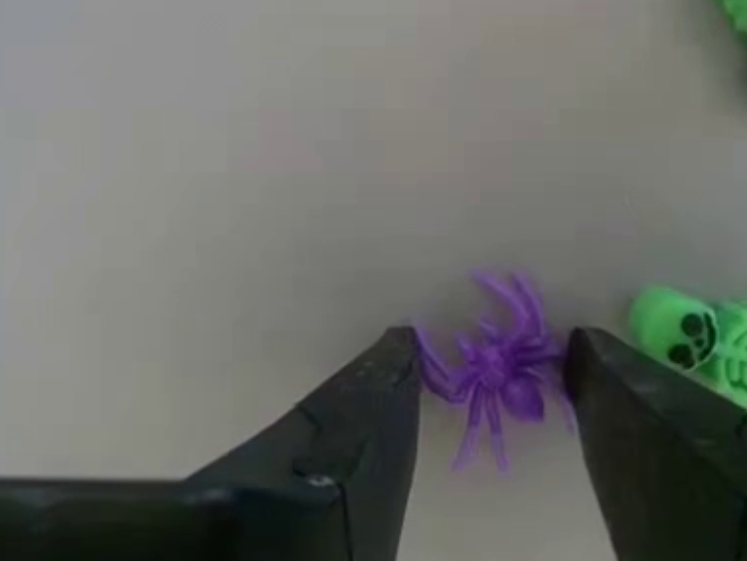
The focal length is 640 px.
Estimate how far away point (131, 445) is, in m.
0.099
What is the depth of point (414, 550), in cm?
10.2
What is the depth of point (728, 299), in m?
0.091
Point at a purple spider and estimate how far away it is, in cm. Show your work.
Pixel: (510, 364)
Endpoints: (433, 391), (562, 347)
Span in the image = √((562 − 433)² + (391 − 347)²) = 136 px
Actual span ≈ 2.0 cm
Distance from the camera = focal length × actual span ÷ span in the image = 640 × 2.0 ÷ 136 = 9.4 cm
